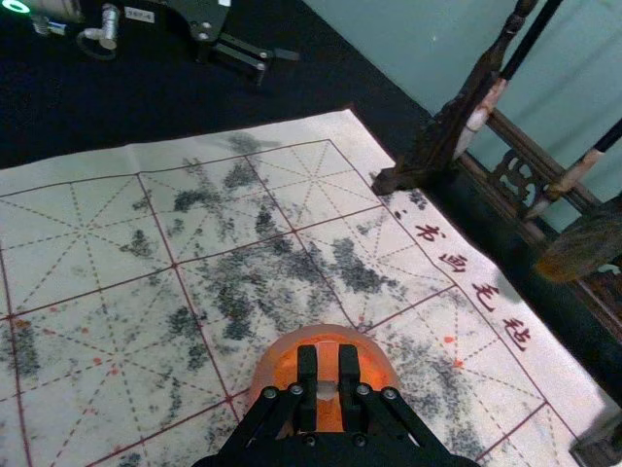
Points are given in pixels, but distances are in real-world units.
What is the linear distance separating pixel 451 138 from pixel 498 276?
125mm

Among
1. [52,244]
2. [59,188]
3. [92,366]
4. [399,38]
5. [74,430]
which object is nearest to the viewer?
[74,430]

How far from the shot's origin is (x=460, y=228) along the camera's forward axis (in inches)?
14.15

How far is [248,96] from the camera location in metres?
0.426

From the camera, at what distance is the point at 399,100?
1.613 feet

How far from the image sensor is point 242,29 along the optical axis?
1.738 feet

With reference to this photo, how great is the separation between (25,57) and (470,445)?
513 millimetres

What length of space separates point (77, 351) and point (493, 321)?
0.289m

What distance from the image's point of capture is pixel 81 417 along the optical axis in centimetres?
20.3

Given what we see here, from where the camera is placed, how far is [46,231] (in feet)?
0.873

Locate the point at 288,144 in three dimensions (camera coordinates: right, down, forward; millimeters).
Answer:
(-21, -90, 386)

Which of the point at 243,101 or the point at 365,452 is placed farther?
the point at 243,101

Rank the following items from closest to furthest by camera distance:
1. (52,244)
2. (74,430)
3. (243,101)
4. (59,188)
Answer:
1. (74,430)
2. (52,244)
3. (59,188)
4. (243,101)

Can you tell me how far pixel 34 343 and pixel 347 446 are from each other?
0.209m

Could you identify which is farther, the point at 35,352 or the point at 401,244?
the point at 401,244

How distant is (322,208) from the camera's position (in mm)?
339

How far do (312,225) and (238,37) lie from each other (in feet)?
1.095

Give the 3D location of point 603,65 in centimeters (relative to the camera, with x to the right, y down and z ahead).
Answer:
(25.2, -14.4, 32.5)

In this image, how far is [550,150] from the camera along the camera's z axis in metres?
0.378

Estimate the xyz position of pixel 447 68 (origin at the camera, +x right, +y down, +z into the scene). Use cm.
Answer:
(16.4, -19.5, 45.0)

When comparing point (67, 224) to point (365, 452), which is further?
point (67, 224)

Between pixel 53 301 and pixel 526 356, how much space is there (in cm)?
32.9

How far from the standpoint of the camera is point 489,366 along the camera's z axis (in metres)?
0.271
